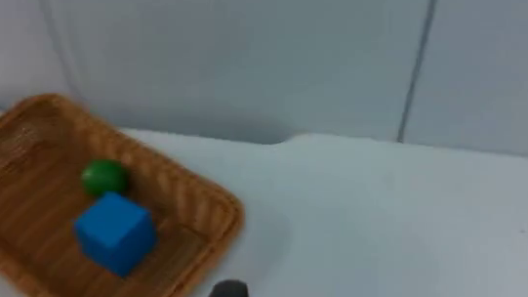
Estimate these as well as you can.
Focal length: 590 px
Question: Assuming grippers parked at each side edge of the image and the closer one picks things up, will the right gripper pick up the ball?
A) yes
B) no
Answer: B)

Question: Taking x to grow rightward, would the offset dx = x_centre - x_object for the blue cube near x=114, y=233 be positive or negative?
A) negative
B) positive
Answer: B)

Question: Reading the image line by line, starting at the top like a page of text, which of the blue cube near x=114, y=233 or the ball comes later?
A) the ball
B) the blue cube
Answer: B)

